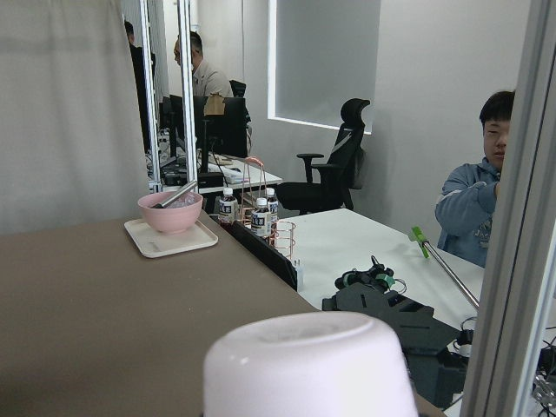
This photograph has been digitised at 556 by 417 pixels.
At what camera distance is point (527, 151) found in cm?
40.4

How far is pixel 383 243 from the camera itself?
4.759 ft

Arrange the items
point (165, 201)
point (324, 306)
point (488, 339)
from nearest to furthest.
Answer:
1. point (488, 339)
2. point (324, 306)
3. point (165, 201)

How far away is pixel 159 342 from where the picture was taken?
0.738 m

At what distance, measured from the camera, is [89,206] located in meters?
1.878

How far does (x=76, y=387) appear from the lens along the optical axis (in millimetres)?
629

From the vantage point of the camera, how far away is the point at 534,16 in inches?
14.97

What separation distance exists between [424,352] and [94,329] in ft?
2.009

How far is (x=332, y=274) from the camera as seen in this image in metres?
1.217

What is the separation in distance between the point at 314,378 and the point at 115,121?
1.965 metres

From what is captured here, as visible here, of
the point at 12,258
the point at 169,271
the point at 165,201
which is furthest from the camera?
the point at 165,201

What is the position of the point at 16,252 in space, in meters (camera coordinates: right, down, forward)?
(-0.729, 0.125, 1.111)

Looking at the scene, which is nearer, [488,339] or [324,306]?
[488,339]

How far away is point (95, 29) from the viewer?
1737 mm

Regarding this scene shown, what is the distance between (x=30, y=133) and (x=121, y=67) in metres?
0.480

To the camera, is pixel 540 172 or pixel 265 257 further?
pixel 265 257

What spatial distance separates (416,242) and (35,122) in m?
1.628

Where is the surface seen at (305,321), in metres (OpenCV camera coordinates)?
(0.008, 0.033, 0.115)

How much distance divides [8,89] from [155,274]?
3.971 ft

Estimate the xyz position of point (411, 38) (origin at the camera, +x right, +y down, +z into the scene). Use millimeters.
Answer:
(932, -1189, 2829)

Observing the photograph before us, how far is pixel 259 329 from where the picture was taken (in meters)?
0.112

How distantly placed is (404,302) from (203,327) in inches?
16.20

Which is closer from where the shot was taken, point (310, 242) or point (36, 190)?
point (310, 242)
